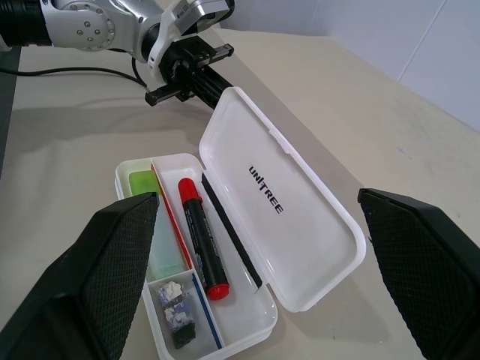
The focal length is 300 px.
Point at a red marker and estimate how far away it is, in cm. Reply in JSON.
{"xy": [215, 285], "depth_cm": 22.3}
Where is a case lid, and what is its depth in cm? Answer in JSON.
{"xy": [302, 239], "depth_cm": 22.1}
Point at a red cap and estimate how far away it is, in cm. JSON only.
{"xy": [187, 189], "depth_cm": 28.9}
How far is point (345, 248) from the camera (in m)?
0.19
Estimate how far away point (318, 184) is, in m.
0.20
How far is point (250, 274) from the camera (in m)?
0.25
